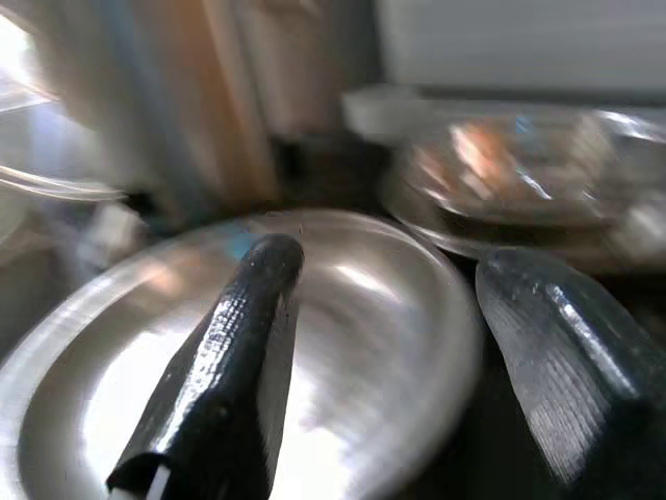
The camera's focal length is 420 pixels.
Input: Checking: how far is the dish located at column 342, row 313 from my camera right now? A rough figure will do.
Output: The camera is 213 mm from the dish located at column 342, row 313.
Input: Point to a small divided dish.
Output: There isn't a small divided dish in this view.
